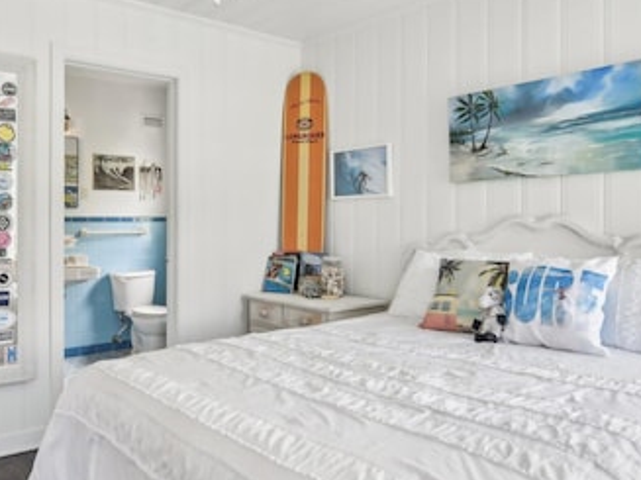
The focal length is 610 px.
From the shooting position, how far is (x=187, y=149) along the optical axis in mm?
3710

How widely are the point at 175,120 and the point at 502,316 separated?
7.25 feet

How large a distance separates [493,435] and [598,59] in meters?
2.19

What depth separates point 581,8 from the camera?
3.03 metres

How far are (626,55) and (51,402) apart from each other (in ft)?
10.7

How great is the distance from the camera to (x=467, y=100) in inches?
134

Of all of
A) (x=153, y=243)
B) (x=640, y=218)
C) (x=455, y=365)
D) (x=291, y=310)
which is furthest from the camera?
(x=153, y=243)

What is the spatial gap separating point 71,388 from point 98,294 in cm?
337

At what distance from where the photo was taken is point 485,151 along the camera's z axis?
3351mm

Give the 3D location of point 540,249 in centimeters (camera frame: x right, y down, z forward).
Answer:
(104, 4, 316)

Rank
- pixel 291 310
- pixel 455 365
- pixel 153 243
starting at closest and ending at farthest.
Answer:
pixel 455 365
pixel 291 310
pixel 153 243

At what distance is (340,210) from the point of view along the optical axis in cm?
414

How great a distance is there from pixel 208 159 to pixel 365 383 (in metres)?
2.36

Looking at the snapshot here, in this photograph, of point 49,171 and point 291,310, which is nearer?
point 49,171

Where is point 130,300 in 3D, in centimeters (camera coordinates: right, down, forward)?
(-162, 52, 496)

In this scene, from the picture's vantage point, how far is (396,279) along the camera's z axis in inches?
150

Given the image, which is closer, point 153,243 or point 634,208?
point 634,208

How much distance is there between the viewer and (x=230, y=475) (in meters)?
1.35

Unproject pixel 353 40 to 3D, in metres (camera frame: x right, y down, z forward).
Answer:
(0.20, -1.31, 4.01)

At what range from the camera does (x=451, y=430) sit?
1.47 meters

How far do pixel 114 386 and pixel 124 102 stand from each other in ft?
13.0

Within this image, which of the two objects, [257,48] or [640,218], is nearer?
[640,218]

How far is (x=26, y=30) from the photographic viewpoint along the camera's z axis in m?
2.96
